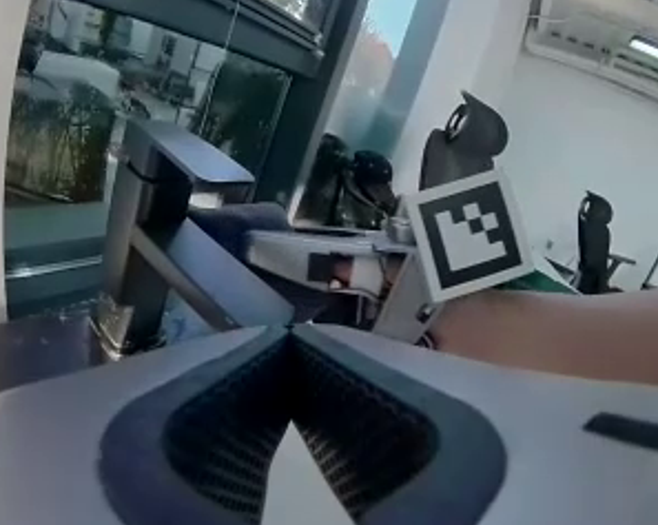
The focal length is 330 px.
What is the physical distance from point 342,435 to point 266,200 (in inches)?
39.38

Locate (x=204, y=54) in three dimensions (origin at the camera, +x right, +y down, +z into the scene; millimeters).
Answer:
(-290, -479, 640)

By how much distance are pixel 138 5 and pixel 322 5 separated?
1.865 feet

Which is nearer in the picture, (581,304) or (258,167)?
(581,304)

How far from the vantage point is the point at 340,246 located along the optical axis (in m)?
0.219

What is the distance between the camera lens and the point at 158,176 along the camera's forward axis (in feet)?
0.610

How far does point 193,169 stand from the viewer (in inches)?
6.34

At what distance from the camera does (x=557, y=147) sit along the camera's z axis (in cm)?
367.9

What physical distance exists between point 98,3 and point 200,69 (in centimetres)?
34.7

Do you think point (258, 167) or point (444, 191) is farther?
point (258, 167)

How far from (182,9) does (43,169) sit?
0.452 metres

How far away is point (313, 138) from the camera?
3.089 ft

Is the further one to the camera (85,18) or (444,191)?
(85,18)

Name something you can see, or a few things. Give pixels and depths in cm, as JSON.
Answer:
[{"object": "faucet", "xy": [158, 231], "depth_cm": 20.3}]

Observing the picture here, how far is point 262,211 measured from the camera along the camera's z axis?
0.842 feet

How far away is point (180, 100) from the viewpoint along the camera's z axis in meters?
0.682

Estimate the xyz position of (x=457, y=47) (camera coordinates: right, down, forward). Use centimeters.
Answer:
(67.0, -101.5, 137.6)

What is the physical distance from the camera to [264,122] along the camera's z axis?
94.2 cm
